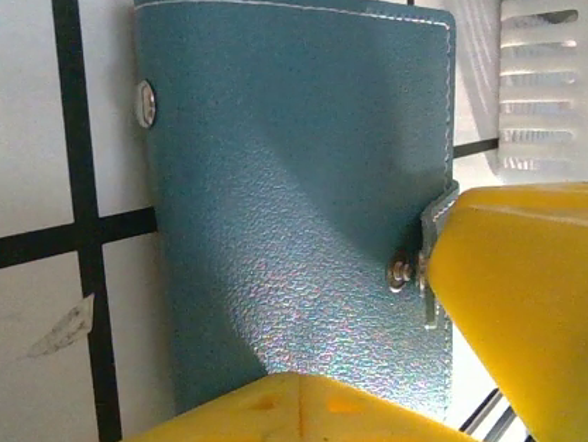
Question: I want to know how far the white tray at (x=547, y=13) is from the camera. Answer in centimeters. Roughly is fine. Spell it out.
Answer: Eighteen centimetres

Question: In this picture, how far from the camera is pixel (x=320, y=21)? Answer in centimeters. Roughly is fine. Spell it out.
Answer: Nine centimetres

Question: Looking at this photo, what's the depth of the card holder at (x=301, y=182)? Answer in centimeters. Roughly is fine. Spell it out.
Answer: Nine centimetres

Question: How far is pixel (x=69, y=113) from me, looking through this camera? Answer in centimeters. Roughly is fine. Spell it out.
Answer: Eight centimetres

